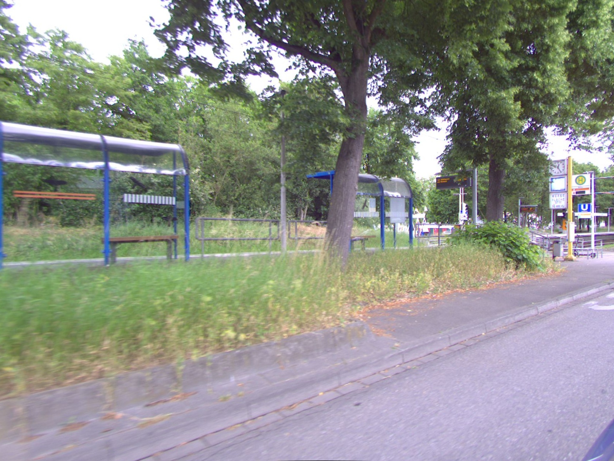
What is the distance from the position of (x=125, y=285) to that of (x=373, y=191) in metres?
8.84

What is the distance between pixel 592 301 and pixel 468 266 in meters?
2.57

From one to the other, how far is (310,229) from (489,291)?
549 cm

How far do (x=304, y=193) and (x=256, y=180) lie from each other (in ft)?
11.2

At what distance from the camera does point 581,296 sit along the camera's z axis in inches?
325

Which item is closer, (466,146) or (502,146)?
(466,146)

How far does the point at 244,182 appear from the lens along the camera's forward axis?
24175 mm

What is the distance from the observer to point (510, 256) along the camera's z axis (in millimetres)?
10918

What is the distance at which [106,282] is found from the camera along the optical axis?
4.57m

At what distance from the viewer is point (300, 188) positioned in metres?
25.4

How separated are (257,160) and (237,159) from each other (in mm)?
1467

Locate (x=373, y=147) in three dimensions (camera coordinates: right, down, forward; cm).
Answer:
(169, -202, 958)

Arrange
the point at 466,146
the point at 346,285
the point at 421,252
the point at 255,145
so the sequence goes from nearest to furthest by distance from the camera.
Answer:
1. the point at 346,285
2. the point at 421,252
3. the point at 466,146
4. the point at 255,145

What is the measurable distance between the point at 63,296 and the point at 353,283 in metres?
4.20

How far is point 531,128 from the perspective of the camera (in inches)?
402

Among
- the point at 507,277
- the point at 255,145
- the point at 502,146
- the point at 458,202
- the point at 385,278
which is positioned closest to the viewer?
the point at 385,278

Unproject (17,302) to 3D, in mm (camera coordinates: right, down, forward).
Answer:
(-3278, 779, 4486)

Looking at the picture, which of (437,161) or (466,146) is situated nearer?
(466,146)

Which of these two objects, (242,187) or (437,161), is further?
(242,187)

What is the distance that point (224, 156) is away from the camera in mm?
21967

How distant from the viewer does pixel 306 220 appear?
32.6ft

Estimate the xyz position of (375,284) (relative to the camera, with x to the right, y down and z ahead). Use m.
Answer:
(1.31, 0.98, 7.24)

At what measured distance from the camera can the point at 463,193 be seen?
4394 centimetres
